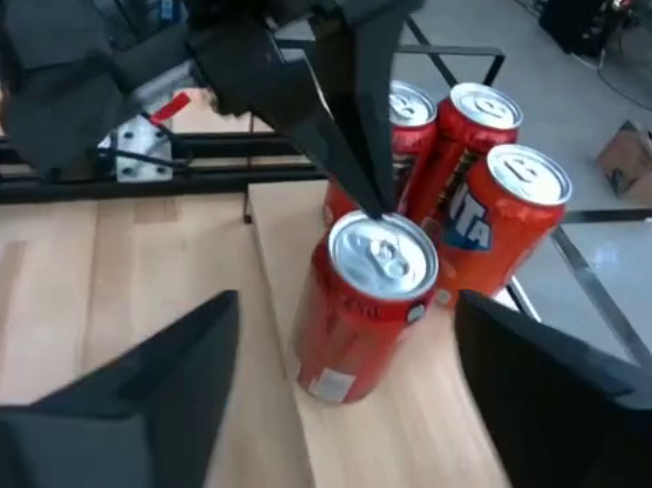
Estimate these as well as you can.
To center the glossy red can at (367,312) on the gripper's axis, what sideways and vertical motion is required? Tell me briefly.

About 14 millimetres to the right and 49 millimetres down.

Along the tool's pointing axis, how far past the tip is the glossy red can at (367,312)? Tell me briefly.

Approximately 83 millimetres.

